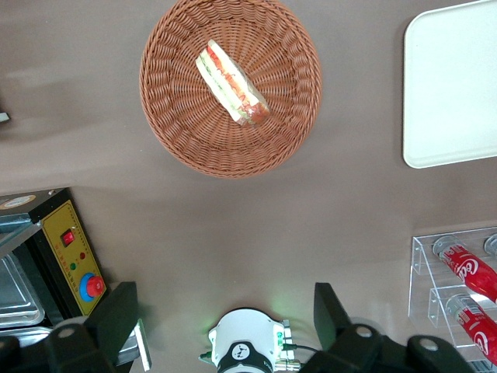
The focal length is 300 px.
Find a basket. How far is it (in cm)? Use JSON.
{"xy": [179, 116], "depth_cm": 54.3}
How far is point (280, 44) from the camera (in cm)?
49.3
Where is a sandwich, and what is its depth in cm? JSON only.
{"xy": [231, 85], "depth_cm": 43.6}
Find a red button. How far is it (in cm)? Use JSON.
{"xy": [68, 238], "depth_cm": 58.9}
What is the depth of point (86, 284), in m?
0.624
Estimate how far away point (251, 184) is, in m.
0.604
